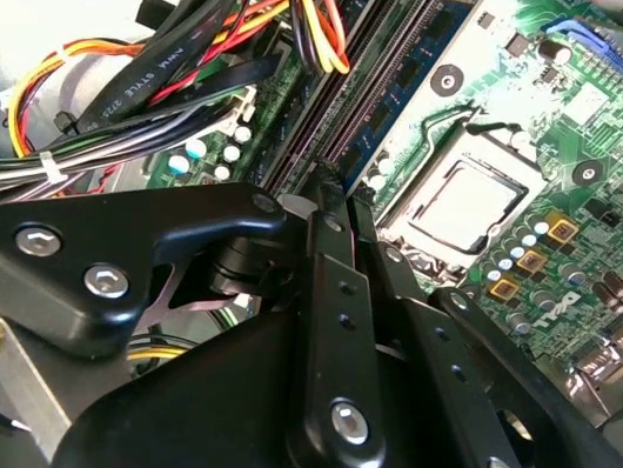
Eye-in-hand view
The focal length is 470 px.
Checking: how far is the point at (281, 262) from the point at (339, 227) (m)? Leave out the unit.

0.021

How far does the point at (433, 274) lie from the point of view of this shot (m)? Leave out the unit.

0.213

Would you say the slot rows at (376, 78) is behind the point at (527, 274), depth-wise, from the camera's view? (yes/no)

no

